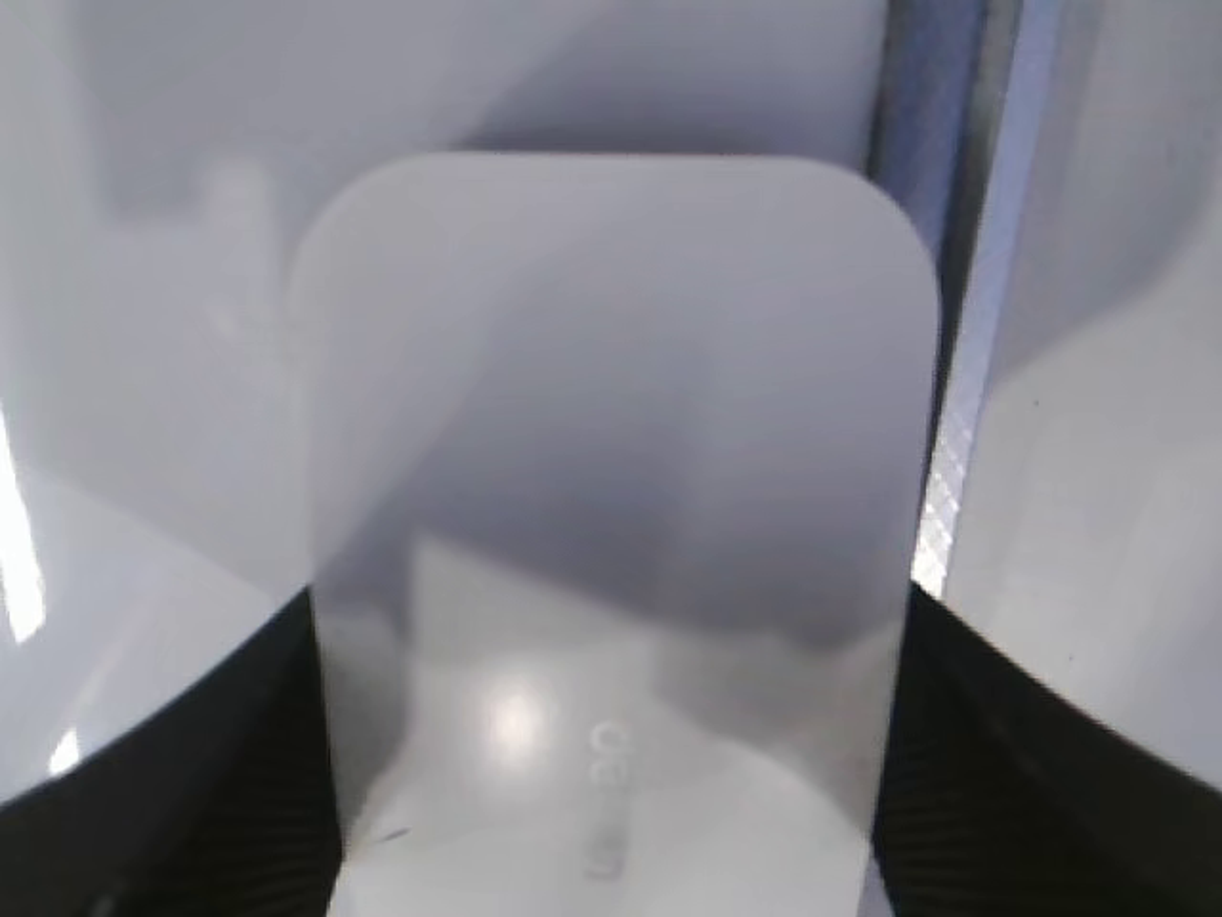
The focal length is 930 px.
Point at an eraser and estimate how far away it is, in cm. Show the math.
Location: (611, 423)
Endpoints: (316, 534), (913, 534)
Apparent size = 913 - 316 = 597 px
True size ≈ 6.1 cm
Depth = focal length · true size / apparent size = 930 · 6.1 / 597 = 9.5 cm
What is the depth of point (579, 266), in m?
0.09
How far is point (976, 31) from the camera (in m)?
0.11
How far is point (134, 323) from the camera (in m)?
0.12
